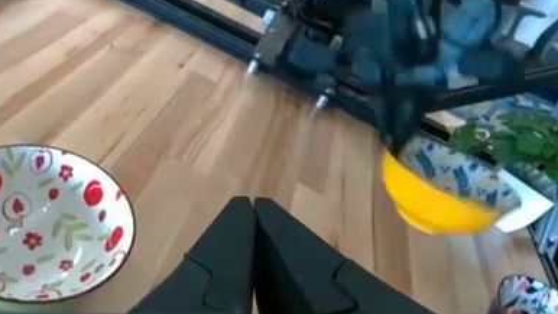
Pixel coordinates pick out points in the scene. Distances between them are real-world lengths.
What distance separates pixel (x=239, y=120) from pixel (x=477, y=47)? approx. 26.0 centimetres
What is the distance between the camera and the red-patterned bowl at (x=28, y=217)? approx. 31.1 centimetres
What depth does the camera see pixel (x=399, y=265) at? approx. 48.2 centimetres
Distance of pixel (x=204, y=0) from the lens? approx. 76.2 centimetres
